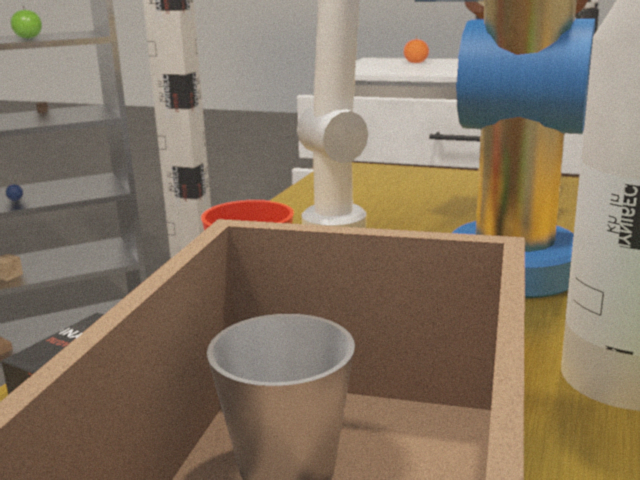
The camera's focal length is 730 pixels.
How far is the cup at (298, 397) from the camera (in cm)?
39.4
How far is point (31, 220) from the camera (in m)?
3.043
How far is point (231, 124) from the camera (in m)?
4.814
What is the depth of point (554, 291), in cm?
64.2
